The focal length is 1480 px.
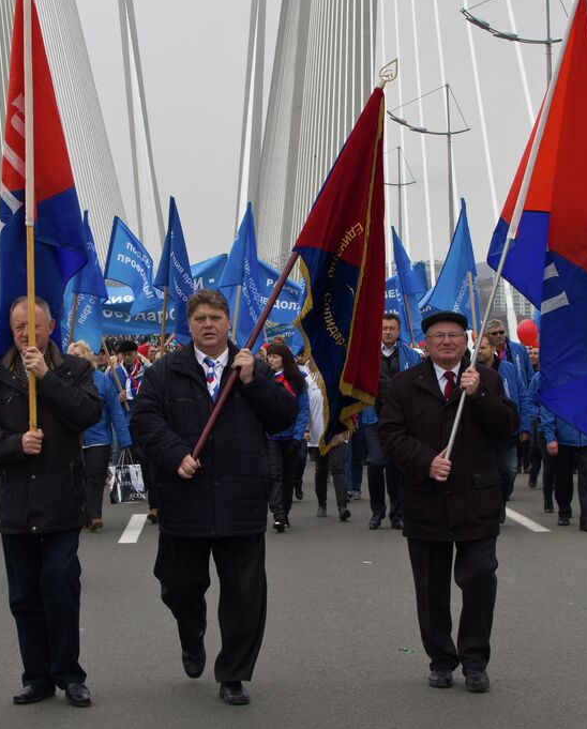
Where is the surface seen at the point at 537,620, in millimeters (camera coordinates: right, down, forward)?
(1170, 1229, 7133)

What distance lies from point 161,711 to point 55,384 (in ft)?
4.07

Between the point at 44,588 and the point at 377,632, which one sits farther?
the point at 377,632

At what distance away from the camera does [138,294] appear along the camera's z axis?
71.5 ft

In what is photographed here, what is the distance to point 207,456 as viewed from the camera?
5.53 metres

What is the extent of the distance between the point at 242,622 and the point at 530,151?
2.36 m

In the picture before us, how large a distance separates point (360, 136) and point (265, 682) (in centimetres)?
226

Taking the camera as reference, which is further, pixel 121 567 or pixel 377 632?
pixel 121 567

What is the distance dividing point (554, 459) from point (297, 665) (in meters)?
6.05

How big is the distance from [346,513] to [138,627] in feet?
17.2

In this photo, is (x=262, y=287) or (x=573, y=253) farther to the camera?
(x=262, y=287)

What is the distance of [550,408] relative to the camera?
648 cm

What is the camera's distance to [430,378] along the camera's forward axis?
5846 mm

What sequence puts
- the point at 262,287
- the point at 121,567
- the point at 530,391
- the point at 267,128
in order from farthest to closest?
the point at 267,128
the point at 262,287
the point at 530,391
the point at 121,567

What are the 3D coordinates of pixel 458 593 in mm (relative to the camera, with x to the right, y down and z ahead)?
(878, 1216, 7873)

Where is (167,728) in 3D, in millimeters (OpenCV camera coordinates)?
(-430, 1243, 5071)

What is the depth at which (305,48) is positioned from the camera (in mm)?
43753

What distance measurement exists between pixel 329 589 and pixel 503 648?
6.33 ft

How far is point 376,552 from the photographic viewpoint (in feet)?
32.3

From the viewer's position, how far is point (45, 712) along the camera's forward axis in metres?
5.37

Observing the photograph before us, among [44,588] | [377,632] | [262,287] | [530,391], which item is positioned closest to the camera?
[44,588]

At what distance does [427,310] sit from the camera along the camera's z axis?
75.6 feet

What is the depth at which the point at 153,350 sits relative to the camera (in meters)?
21.1
